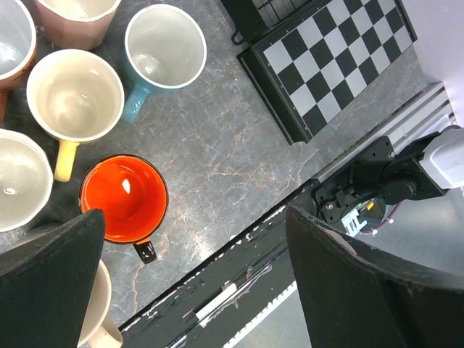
closest to fingertips? the orange cup at pixel (123, 186) / the yellow handle at pixel (67, 146)
Reply in plain English.

It's the yellow handle.

How far must you still advance to be level with the light blue handle at pixel (135, 99) (inches)? Reply in plain English.

About 6.8 in along the axis.

Tell me the sideways offset of the light blue handle at pixel (135, 99) relative to the end effector. Give it in inches. Reply in plain English.

Just about 2.3 in to the left.

